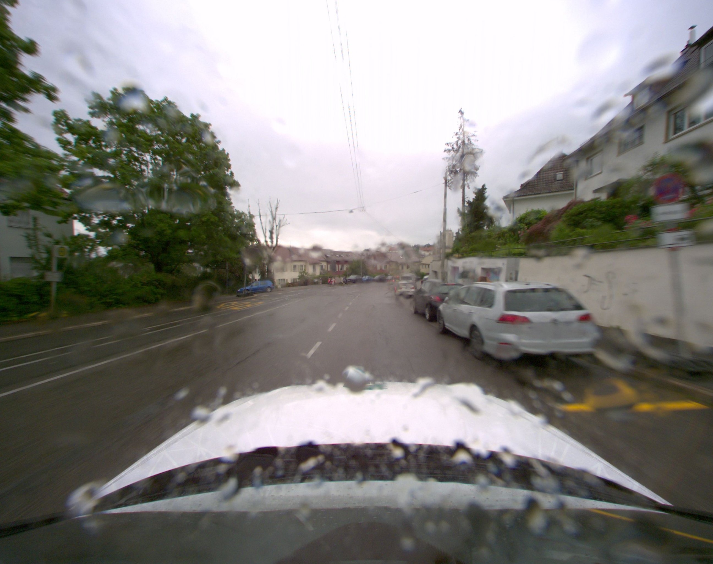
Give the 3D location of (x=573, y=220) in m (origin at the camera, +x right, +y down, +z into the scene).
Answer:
(8.56, -2.38, 10.75)

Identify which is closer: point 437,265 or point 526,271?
point 526,271

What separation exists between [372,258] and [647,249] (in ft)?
229

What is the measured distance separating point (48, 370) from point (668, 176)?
10.2 meters

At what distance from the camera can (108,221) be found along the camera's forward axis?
15.9 metres

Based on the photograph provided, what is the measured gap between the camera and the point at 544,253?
1064 cm

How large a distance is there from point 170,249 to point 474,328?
63.2 feet

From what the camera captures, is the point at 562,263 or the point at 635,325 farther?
the point at 562,263

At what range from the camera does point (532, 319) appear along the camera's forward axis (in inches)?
167

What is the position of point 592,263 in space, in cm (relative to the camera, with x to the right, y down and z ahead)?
(684, -50, 788)

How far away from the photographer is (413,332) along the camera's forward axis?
7.78 metres

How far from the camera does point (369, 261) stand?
74.5m

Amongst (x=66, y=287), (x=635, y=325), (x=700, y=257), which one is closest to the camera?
(x=700, y=257)

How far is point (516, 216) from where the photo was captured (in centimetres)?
2708

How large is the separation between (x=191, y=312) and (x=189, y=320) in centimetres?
273

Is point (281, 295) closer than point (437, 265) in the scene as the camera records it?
Yes

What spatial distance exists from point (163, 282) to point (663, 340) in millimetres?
19173

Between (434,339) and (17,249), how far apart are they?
2132 cm

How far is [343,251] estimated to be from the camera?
7312 cm

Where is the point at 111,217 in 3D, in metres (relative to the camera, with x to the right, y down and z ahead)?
(-15.25, -3.75, 16.25)

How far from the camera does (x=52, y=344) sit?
640cm

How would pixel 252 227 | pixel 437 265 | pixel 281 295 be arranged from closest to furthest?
pixel 252 227
pixel 281 295
pixel 437 265

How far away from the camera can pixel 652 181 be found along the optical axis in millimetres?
3729
